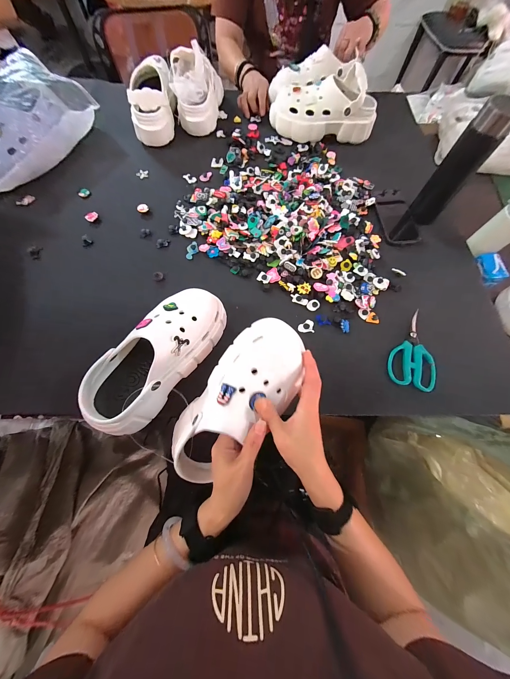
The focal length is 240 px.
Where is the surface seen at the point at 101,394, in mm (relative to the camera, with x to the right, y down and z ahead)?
(-223, 80, 343)

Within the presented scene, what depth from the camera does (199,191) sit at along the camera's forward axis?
0.559 metres

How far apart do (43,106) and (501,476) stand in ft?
4.328

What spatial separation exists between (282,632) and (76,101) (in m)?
0.978

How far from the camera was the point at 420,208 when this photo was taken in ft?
1.770

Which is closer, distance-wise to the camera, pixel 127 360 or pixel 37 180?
pixel 127 360

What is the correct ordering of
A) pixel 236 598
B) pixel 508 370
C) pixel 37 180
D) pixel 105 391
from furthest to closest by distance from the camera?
pixel 37 180 > pixel 508 370 > pixel 105 391 > pixel 236 598

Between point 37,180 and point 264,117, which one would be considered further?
point 264,117

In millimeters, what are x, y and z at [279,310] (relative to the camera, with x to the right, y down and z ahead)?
(49, -57, 470)

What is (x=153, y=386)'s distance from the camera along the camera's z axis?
33.2 centimetres

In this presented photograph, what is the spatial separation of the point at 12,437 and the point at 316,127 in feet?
4.494

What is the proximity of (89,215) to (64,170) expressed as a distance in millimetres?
178

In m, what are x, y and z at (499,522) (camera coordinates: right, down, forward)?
(0.481, 0.362, 0.466)

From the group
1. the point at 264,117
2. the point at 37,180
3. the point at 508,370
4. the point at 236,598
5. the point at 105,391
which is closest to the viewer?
the point at 236,598

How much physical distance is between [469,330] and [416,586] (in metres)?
0.598

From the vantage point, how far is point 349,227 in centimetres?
52.1

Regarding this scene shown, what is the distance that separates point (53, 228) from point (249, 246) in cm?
42.8

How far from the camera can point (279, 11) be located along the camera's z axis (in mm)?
741

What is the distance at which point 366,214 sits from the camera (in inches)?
22.28

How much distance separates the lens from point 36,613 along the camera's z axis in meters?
0.635

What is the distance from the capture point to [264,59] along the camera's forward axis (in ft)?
2.771

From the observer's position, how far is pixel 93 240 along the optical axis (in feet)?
1.670

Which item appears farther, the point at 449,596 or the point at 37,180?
the point at 37,180
